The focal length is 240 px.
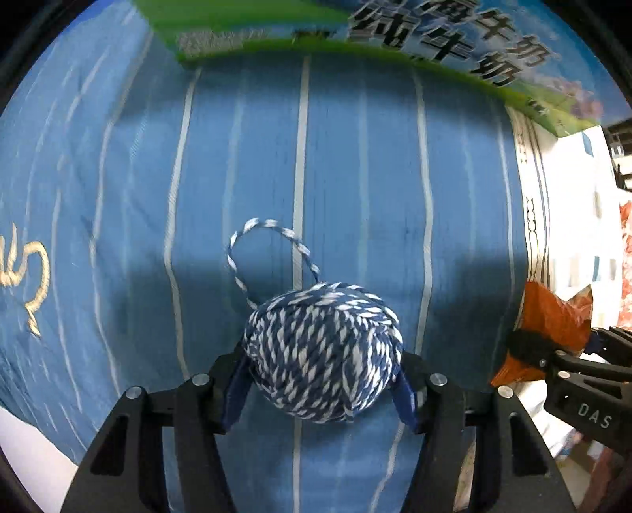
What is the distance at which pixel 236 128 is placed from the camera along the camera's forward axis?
9.6 centimetres

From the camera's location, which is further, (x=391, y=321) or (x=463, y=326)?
(x=463, y=326)

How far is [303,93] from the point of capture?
0.097 metres

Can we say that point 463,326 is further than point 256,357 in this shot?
Yes

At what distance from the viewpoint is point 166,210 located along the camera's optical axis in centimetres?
9.8

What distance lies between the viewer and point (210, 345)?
0.343 feet

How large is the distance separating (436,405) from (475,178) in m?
0.114

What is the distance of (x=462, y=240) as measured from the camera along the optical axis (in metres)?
0.109

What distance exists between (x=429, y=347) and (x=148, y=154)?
179 millimetres

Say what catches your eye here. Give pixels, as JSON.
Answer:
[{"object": "milk carton", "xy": [395, 43]}]

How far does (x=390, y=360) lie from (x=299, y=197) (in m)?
0.075

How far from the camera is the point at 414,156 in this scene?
10.3 cm

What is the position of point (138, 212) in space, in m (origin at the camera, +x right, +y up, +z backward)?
(-0.091, 0.028, -0.096)

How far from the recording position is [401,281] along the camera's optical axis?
0.108m

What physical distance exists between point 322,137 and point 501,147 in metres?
0.115

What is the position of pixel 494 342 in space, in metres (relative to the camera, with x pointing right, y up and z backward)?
(0.111, -0.047, -0.117)

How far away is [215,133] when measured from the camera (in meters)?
0.096
